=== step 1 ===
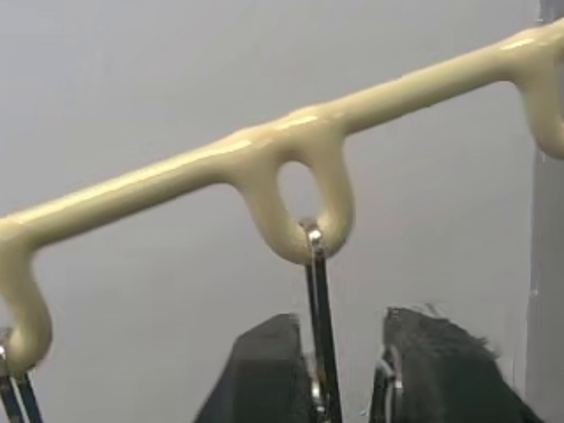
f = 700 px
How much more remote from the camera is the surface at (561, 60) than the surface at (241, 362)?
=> The surface at (561, 60) is 1.0 inches farther back.
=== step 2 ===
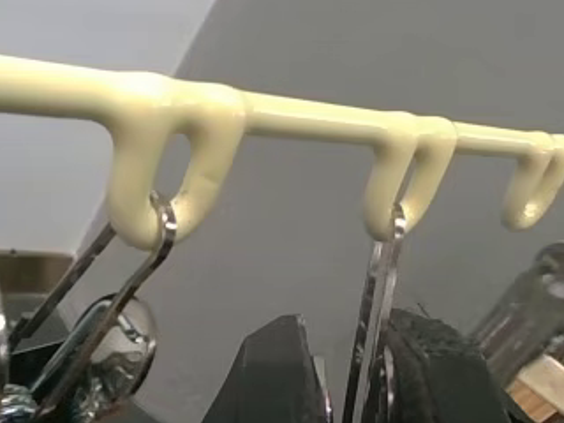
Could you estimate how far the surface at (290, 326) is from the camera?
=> Looks like 3.4 inches.
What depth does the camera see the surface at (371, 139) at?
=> I'd say 3.6 inches.
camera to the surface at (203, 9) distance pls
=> 39.8 inches from the camera.
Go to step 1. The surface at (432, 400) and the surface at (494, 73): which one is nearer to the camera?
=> The surface at (432, 400) is the nearer one.
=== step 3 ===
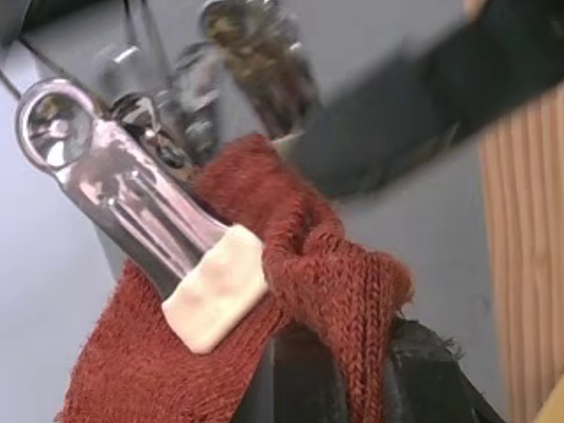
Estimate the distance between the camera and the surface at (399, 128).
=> I'd say 4.8 inches.
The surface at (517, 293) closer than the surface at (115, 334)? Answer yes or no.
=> No
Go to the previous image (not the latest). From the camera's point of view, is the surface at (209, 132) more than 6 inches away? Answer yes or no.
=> No
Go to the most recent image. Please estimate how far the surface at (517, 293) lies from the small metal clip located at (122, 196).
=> About 12.8 inches.
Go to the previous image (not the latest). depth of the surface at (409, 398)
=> Around 2.9 inches.
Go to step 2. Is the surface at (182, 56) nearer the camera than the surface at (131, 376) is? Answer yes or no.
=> No
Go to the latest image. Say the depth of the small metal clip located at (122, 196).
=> 4.9 inches, roughly.
